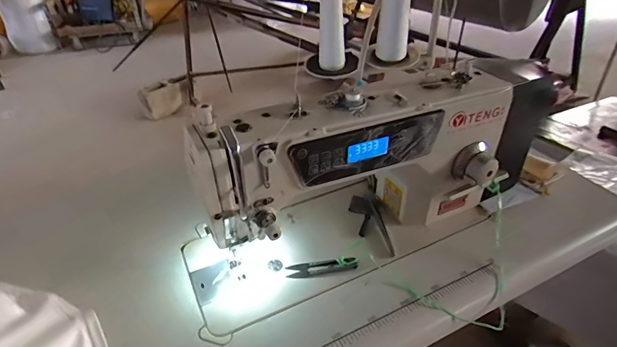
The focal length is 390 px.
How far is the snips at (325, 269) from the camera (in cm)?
53.7
